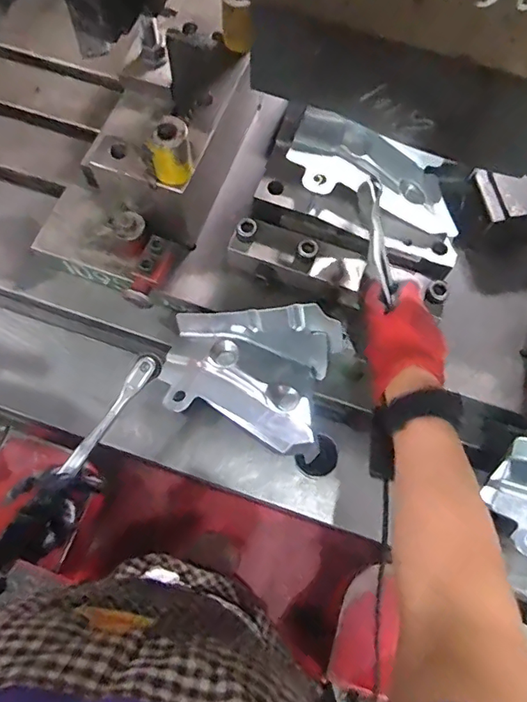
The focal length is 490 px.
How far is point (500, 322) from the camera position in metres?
0.582

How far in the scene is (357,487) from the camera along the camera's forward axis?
563mm

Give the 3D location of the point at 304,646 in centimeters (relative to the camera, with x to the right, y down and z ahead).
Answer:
(4.6, 33.7, 56.5)

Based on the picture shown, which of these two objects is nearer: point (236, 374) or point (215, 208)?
point (236, 374)

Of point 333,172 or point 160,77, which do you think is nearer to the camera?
point 333,172

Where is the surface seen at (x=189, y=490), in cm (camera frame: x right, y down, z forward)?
(-9.1, 17.2, 61.1)

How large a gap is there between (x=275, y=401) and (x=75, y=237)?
1.039ft

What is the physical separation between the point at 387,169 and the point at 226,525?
467mm

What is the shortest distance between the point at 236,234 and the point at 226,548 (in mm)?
372

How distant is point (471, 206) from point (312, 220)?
0.212m

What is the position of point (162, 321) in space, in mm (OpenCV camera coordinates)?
(-128, -37, 629)

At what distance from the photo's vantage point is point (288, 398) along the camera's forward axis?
0.536 meters

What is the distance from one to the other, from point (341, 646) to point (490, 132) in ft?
1.548

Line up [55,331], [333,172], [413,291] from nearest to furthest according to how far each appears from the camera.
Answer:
[413,291], [333,172], [55,331]

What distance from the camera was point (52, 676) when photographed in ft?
0.758

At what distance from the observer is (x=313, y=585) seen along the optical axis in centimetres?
58.9

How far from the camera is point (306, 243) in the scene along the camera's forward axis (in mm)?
559

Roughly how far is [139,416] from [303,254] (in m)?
0.265

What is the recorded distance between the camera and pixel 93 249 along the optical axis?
610mm

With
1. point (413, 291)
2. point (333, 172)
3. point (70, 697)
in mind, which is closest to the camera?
point (70, 697)

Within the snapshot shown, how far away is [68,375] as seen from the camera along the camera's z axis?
60.8 cm

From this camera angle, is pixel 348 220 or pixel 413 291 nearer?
pixel 413 291

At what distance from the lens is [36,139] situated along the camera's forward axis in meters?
0.683
